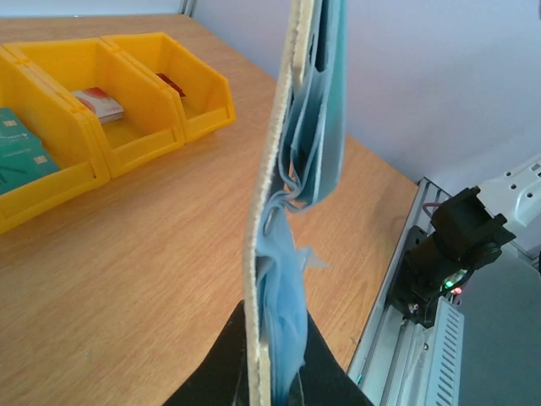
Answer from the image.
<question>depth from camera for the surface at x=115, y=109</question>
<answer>45.1cm</answer>
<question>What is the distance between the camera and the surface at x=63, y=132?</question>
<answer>34.4cm</answer>
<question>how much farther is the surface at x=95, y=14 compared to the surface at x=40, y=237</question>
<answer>34.3cm</answer>
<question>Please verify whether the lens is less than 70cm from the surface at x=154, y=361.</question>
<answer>Yes</answer>
